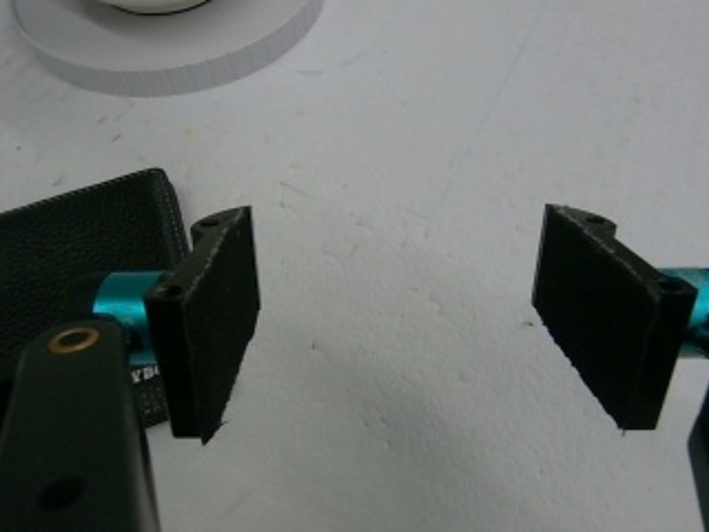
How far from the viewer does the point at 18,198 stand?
0.206m

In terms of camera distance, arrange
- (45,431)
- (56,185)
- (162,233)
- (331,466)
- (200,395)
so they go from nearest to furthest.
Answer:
(45,431) < (200,395) < (331,466) < (162,233) < (56,185)

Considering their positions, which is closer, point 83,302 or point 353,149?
point 83,302

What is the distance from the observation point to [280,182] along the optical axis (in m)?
0.207

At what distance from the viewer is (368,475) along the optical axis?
151mm

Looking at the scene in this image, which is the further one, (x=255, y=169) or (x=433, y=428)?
(x=255, y=169)

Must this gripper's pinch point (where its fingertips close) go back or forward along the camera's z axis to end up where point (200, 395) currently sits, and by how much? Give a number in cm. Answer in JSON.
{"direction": "back", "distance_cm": 3.3}

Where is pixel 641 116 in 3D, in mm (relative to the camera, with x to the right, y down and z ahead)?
(134, -70, 223)

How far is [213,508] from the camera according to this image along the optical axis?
14.7 cm

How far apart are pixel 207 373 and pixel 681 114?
9.65 inches

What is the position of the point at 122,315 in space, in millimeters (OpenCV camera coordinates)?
(-39, 8, 81)

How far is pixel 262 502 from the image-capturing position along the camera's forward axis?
0.147m

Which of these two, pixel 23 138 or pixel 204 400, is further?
pixel 23 138

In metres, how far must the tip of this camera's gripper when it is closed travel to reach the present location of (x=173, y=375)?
0.053

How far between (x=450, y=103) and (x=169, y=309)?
0.191 meters

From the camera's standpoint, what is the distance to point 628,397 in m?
0.082

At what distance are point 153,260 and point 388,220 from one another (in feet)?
0.297

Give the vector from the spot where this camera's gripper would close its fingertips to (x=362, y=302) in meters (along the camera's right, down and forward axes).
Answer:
(-0.007, 0.007, 0.067)

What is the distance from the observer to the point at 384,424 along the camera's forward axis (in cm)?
15.8

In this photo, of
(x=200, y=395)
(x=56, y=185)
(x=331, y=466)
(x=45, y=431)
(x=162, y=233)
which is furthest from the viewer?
(x=56, y=185)

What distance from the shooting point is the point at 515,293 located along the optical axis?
0.180 metres

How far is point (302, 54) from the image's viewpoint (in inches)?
9.75

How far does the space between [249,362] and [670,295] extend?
0.430 feet

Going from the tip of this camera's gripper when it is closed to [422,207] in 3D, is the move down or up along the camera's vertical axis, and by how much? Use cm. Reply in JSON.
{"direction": "up", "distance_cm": 3.1}

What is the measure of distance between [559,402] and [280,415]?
0.093 meters

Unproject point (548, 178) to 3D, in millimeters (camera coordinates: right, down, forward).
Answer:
(83, -38, 206)

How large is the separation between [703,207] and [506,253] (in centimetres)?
8.8
